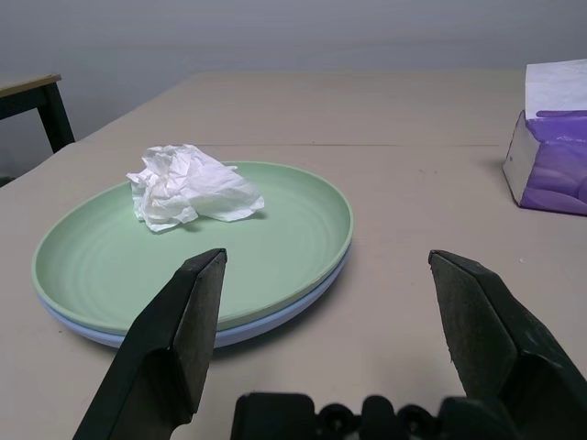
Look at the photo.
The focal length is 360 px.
Give me the range from the camera to the tissue.
(A) 143mm (B) 743mm (C) 248mm (D) 429mm
Answer:
(C)
The tissue — how wide is it in reality?
(A) 53mm (B) 11mm (C) 115mm (D) 24mm
Answer:
(A)
Give the depth of the green plate at pixel 276,237 relative to the camera.
(A) 239mm (B) 132mm
Answer:
(A)
How long would a straight line from the blue plate at pixel 230,332 to the green plate at pixel 276,237 be?
(A) 44mm (B) 91mm
Answer:
(B)
